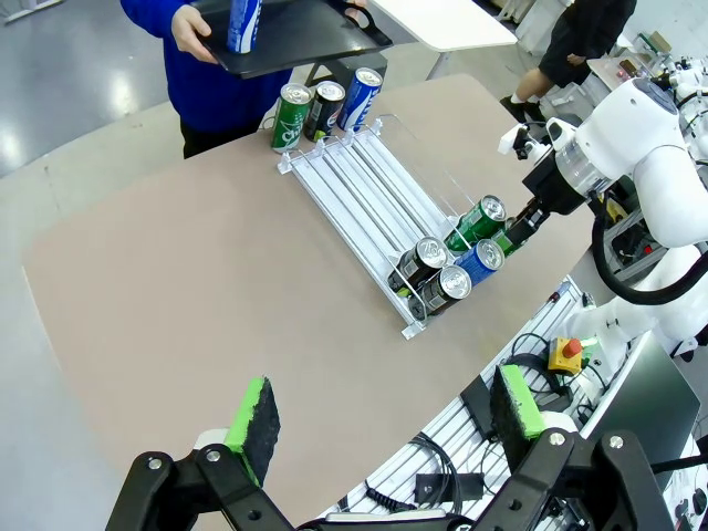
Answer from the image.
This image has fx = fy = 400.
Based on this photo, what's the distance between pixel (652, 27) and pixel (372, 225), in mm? Around 3983 mm
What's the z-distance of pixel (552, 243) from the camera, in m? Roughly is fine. Around 0.85 m
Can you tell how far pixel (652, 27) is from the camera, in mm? Around 2476 mm
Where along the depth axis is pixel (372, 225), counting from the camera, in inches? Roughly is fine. Around 27 in
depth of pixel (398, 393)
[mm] Around 597 mm
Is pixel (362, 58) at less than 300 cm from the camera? Yes
